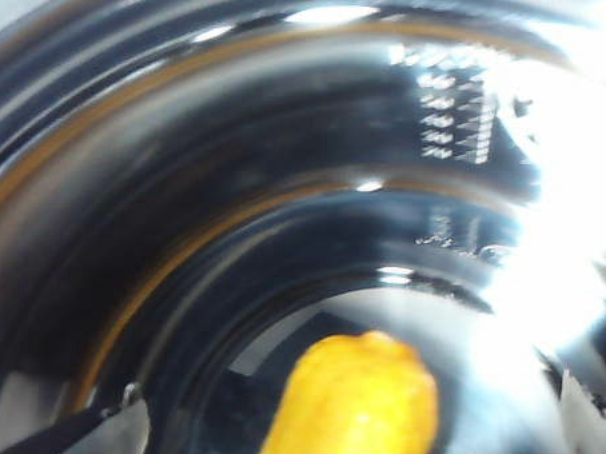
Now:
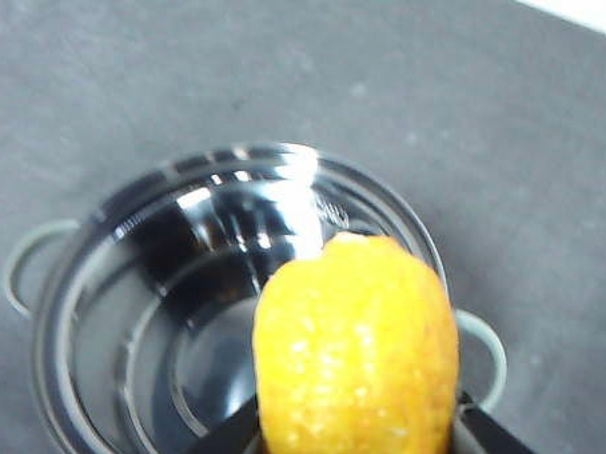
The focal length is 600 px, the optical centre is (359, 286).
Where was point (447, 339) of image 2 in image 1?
moved
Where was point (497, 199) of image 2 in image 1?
out of view
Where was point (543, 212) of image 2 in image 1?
out of view
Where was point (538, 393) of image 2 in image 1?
out of view
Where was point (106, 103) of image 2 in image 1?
out of view
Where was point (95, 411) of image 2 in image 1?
out of view
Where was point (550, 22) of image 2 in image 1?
out of view
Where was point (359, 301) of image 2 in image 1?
moved
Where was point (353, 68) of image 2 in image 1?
out of view
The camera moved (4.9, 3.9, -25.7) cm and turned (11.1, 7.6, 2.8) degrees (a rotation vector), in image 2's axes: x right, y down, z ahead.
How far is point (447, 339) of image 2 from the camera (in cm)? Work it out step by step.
Match in image 1: it moved, so can't triangulate
Depth by eye ≈ 11.0 cm
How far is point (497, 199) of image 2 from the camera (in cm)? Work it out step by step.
Match in image 1: out of view, so can't triangulate
Depth by eye ≈ 52.6 cm
